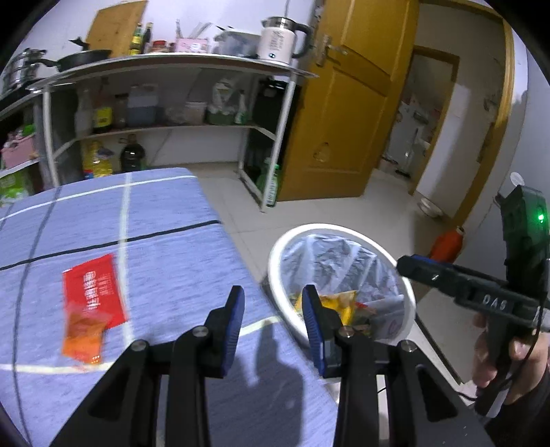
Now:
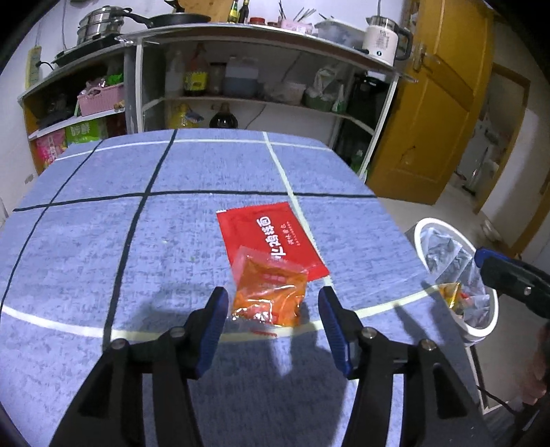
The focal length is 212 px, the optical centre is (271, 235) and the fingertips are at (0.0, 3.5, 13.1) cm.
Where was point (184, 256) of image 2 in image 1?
[42, 312]
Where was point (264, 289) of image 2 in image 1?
[77, 336]
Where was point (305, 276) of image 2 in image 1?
[102, 324]
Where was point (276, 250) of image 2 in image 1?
[93, 301]
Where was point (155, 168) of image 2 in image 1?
[37, 233]
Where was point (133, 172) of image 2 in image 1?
[25, 239]
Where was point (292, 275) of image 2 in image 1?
[94, 324]
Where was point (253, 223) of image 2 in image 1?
[82, 279]
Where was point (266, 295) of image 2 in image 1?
[78, 340]
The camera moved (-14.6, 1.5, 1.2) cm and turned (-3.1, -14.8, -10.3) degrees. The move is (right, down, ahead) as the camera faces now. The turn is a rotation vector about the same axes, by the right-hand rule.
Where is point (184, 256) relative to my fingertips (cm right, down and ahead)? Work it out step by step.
Match in image 1: (42, 312)
Lens distortion: too large to triangulate
Estimated depth ≈ 15.8 cm
Right of the camera ≈ -6.9 cm
Down from the camera ≈ 1.7 cm
From the fingertips = (right, down, depth) − fingertips = (-6.9, 1.7, 15.8) − (0.0, 3.5, 13.1) = (-6.9, -1.8, 2.7) cm
If I closed now, would that point be between the fingertips? no
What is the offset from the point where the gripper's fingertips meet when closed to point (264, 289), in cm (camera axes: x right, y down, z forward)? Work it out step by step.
Match in image 1: (77, 336)
Lens distortion: too large to triangulate
Estimated depth ≈ 14.3 cm
Right of the camera = (x − centre x) × depth ÷ focal length = (264 − 271) × 14.3 ÷ 212 = -0.5 cm
Down from the camera = (y − centre y) × depth ÷ focal length = (289 − 235) × 14.3 ÷ 212 = 3.6 cm
From the fingertips = (right, down, depth) − fingertips = (-0.5, 3.6, 14.3) − (0.0, 3.5, 13.1) = (-0.5, 0.1, 1.2) cm
If I closed now, would that point be between the fingertips? maybe
